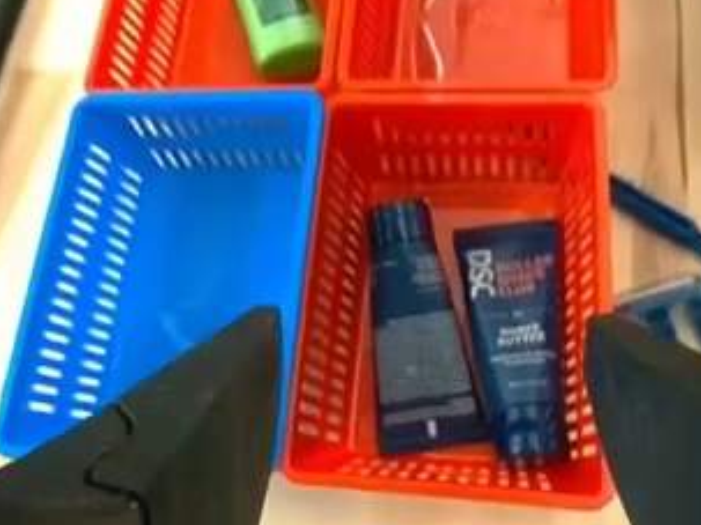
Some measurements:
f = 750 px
Q1. Give an estimate of the distance between the spot at pixel (x=31, y=119) and the spot at pixel (x=1, y=202). Use inches. A rough figure will do.
A1. 2

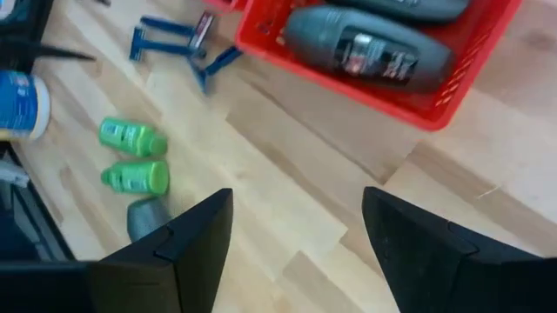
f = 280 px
Q2. Give an estimate of the distance between the spot at pixel (x=151, y=39) and the spot at pixel (x=189, y=283). Use inches. A rough figure will do.
A2. 14

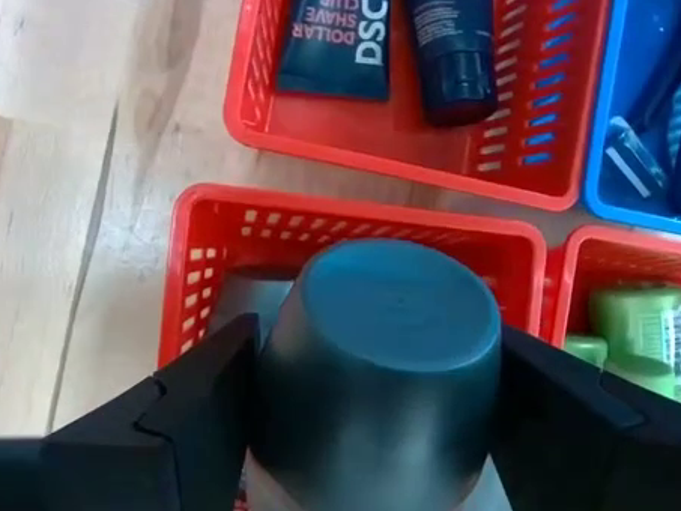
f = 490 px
Q3. Give an estimate of the distance between the spot at pixel (x=587, y=117) and the spot at pixel (x=137, y=293). Use inches. A rough figure will do.
A3. 7

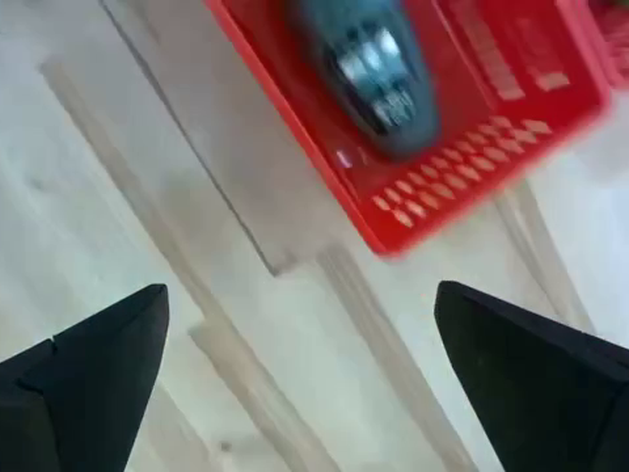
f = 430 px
Q4. Give an estimate of the distance between the spot at pixel (x=361, y=445) and the spot at pixel (x=383, y=98). Use inches. A rough figure will do.
A4. 8

